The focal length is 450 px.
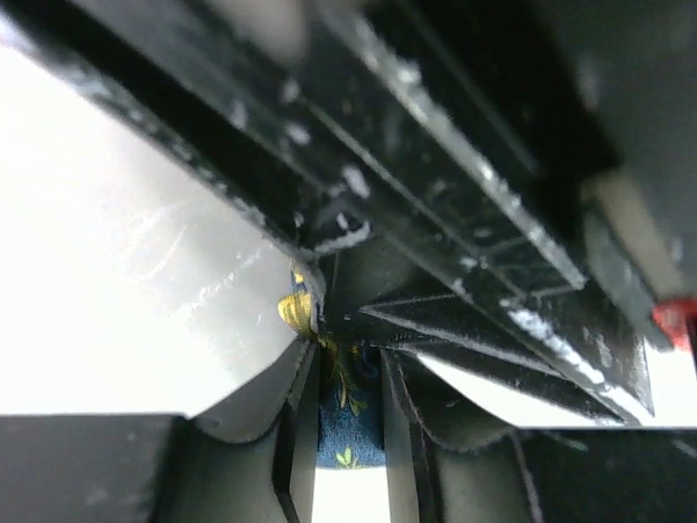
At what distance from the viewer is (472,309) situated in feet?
0.269

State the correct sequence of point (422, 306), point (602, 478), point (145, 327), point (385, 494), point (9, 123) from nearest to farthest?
1. point (602, 478)
2. point (422, 306)
3. point (9, 123)
4. point (145, 327)
5. point (385, 494)

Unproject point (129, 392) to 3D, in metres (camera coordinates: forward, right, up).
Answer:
(0.161, -0.078, -0.047)

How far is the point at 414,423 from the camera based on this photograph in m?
0.062

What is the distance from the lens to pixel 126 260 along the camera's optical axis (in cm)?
14.5

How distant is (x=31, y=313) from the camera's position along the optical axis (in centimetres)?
14.9

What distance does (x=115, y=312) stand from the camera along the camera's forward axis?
0.150 metres

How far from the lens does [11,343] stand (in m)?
0.153

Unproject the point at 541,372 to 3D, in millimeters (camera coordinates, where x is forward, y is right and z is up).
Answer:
(88, 37, -22)

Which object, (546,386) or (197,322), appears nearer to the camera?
(546,386)

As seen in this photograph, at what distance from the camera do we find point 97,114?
5.11 inches

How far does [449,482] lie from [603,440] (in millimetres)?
27

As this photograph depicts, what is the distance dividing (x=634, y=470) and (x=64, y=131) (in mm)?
153

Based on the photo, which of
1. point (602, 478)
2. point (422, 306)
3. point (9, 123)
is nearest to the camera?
point (602, 478)

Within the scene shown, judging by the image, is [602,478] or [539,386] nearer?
[602,478]

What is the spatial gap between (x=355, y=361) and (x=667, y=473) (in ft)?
0.351

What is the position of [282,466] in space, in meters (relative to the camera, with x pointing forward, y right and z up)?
(0.068, -0.010, -0.031)

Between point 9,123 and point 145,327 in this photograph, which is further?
point 145,327

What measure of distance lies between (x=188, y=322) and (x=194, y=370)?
0.061 ft

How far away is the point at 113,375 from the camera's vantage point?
6.22 inches

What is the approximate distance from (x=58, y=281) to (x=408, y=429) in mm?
131

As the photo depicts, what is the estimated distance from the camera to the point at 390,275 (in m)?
0.082

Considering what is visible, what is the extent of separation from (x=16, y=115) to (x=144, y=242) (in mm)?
50
